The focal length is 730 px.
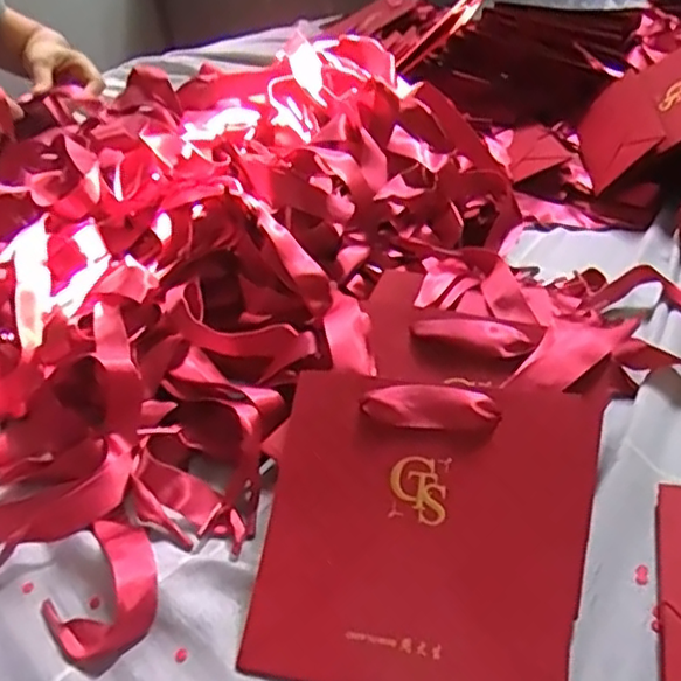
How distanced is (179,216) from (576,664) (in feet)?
1.125

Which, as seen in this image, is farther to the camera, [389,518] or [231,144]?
[231,144]

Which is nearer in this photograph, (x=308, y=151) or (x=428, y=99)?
(x=308, y=151)

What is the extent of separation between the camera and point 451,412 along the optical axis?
34.5 cm

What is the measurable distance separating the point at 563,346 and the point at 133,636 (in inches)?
9.58

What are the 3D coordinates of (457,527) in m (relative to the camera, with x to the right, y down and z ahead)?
(0.052, 0.083, 0.330)

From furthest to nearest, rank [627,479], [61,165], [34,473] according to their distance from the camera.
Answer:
1. [61,165]
2. [34,473]
3. [627,479]

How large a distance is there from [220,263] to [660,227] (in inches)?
13.72

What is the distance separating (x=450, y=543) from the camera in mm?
327

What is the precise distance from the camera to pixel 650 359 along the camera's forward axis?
436 mm

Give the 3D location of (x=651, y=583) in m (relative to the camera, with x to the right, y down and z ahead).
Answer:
(0.143, 0.112, 0.340)

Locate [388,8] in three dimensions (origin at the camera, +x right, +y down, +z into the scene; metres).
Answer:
(0.062, -0.433, 0.938)

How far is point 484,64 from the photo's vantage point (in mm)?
720

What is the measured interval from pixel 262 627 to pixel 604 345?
211 millimetres

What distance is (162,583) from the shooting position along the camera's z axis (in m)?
0.353

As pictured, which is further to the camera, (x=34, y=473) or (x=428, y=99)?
(x=428, y=99)

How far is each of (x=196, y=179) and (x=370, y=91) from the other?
0.142m

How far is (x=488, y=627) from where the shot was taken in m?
0.311

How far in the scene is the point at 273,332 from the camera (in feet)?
1.457

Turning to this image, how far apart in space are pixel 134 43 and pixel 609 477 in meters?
1.675

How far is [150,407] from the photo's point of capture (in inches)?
16.83

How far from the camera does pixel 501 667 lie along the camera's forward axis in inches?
11.95

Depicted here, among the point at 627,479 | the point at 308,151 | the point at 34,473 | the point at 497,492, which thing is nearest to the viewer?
the point at 497,492
